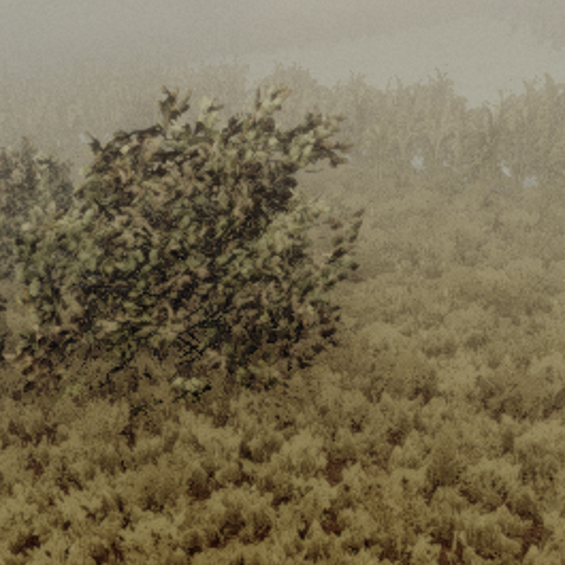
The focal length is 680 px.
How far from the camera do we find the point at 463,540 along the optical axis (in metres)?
6.14

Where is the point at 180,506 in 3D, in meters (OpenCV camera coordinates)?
(-0.98, 2.17, 6.29)

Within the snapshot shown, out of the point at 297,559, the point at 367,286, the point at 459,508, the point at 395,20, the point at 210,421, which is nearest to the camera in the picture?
the point at 297,559

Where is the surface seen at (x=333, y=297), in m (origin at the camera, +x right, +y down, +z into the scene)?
(0.72, 0.29, 10.81)

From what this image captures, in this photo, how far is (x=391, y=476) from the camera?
6690 mm

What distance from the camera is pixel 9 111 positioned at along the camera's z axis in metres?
24.2

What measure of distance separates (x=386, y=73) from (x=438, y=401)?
30.3 m

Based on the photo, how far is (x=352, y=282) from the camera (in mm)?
11344

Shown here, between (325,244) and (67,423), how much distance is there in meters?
7.03

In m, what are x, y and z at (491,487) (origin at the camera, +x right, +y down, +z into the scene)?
(1.99, 2.02, 6.87)

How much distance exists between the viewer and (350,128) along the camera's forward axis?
19138mm

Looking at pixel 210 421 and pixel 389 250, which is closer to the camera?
pixel 210 421

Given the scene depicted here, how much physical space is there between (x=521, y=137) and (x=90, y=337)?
1129 centimetres

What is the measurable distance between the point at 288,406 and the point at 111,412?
202 centimetres

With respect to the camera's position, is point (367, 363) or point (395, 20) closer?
point (367, 363)

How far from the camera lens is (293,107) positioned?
21.0m

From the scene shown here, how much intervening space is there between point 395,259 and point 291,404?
4.81 meters

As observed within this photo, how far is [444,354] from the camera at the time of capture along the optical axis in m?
9.05

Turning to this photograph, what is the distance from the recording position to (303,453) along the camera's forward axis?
726 centimetres

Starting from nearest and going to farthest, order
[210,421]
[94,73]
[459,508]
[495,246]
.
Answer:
[459,508] → [210,421] → [495,246] → [94,73]

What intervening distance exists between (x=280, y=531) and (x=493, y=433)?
2.76 meters

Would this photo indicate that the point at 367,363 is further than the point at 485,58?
No
